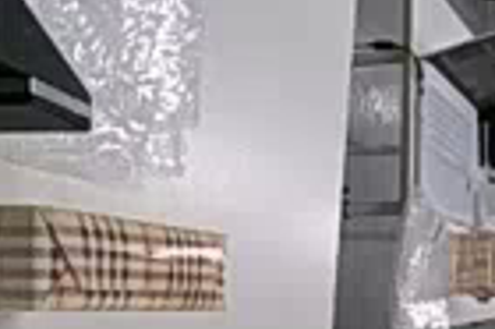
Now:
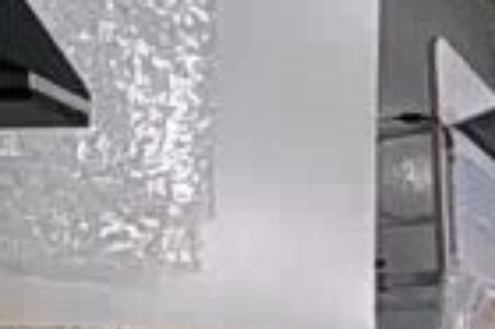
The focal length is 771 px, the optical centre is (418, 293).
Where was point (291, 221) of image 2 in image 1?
[266, 137]
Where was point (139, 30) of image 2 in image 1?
out of view
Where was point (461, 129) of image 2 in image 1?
[432, 61]
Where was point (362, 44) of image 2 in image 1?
out of view
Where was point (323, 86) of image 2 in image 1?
[303, 7]
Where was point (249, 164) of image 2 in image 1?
[229, 79]
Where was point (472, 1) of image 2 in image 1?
out of view
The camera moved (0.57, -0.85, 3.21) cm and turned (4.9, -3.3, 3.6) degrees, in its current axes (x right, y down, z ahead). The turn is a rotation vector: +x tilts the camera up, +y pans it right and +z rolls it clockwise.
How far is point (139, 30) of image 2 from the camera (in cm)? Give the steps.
Match in image 1: out of view, so can't triangulate
Depth by eye ≈ 38.7 cm
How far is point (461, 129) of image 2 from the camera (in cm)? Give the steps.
Match in image 1: (432, 61)
Lens distortion: small
With the camera's turn undone = (432, 61) rotated by (-4.9, 3.3, -3.6) degrees = (463, 129)
Shift in x = 463 - 461 = 2 px, too small to triangulate
Depth by eye ≈ 125.7 cm
